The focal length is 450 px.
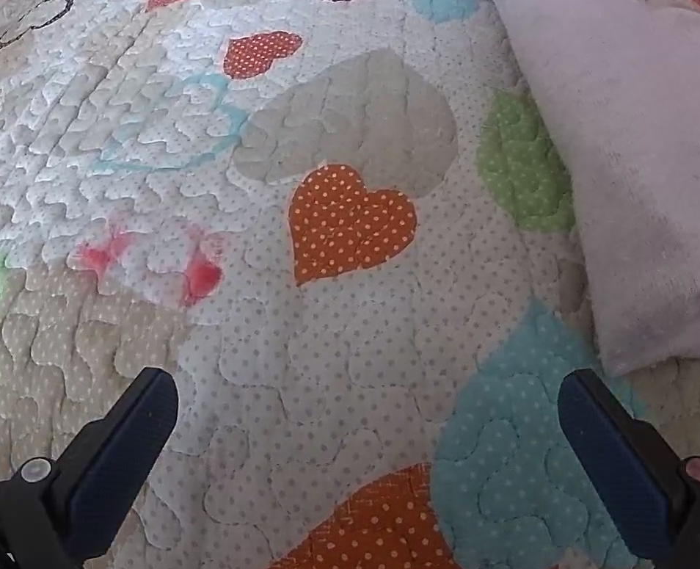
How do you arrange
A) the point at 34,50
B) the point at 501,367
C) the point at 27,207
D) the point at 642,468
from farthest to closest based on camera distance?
the point at 34,50
the point at 27,207
the point at 501,367
the point at 642,468

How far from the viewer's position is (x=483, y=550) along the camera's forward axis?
11.4 centimetres

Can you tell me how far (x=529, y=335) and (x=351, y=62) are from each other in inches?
7.70

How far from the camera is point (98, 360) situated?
150mm

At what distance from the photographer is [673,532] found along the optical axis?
0.053 meters

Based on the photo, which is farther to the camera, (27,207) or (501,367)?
(27,207)

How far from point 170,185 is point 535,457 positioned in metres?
0.196

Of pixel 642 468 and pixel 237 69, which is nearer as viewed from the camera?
pixel 642 468

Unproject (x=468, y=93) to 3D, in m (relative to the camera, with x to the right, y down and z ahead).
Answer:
(0.064, -0.103, 0.223)

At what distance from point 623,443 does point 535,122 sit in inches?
7.07

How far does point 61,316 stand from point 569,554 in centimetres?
20.4

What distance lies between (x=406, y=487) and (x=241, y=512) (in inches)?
1.99

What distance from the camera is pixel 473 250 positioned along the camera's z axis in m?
0.170

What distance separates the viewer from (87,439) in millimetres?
76

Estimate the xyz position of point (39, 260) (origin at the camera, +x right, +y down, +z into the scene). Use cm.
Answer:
(-15.1, -0.8, 18.1)

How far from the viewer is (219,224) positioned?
0.187 metres

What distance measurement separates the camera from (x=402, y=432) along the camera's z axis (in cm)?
13.6

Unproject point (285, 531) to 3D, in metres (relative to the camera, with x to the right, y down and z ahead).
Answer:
(-0.020, 0.075, 0.121)

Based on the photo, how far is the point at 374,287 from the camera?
163 millimetres

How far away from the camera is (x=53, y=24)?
34.1 cm

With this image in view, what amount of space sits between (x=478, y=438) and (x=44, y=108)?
334 millimetres

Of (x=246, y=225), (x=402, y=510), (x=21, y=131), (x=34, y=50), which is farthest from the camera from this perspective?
(x=34, y=50)

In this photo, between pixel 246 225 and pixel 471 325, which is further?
pixel 246 225
